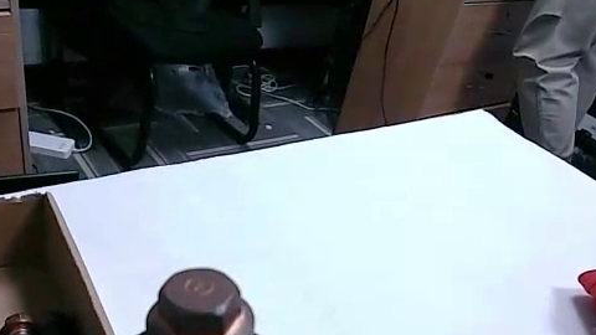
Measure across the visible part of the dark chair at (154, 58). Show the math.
Actual size ≈ 53.8 cm
Edges: (86, 58), (255, 58)
Size in the image = 255 - 86 = 169 px
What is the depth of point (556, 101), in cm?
155.6
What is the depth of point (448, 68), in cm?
175.2
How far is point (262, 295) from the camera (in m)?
0.372
